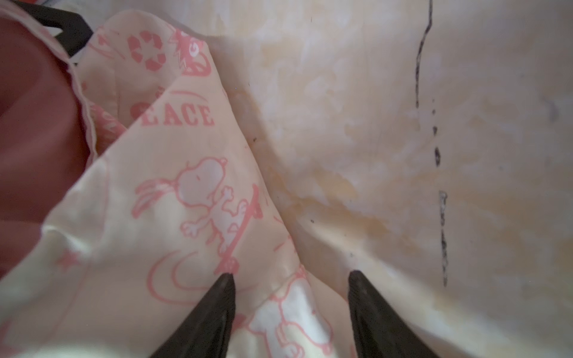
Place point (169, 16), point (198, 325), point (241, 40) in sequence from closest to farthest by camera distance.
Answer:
point (198, 325) → point (241, 40) → point (169, 16)

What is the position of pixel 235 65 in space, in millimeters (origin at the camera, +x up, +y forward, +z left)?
(78, 151, 39)

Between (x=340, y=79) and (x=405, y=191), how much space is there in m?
0.069

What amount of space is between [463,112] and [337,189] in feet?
0.223

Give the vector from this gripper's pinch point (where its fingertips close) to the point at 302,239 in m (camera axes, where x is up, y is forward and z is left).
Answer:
(0.014, 0.030, -0.009)

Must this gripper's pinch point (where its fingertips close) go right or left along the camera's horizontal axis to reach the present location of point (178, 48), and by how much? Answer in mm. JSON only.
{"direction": "left", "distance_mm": 82}

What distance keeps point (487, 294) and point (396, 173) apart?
0.199ft

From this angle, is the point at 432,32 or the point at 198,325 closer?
the point at 198,325

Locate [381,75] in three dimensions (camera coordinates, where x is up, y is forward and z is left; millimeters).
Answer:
(51, 108, -51)

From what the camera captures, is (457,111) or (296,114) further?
(296,114)

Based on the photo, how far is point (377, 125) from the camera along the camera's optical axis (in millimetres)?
109

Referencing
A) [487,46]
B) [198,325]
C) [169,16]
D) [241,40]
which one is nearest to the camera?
[198,325]

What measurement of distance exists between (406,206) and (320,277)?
0.199 feet

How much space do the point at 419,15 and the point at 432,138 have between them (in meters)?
0.059

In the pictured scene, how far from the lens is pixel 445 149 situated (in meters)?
0.096

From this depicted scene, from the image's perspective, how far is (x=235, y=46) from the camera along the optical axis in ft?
0.494

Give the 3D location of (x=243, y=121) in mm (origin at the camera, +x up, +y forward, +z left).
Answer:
(37, 146, 32)

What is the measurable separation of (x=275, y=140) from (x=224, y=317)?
0.095m

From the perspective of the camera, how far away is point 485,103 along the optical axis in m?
0.090

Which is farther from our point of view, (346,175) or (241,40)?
(241,40)

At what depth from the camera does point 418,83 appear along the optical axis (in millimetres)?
101

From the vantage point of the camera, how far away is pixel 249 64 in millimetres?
145

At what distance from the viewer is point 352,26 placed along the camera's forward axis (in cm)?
11.5

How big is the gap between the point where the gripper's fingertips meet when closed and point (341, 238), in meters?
0.040

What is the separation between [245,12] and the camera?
14.8 centimetres

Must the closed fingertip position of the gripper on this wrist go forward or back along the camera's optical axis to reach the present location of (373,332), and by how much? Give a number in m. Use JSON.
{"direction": "back", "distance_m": 0.025}

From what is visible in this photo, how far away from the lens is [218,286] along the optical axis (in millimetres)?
83
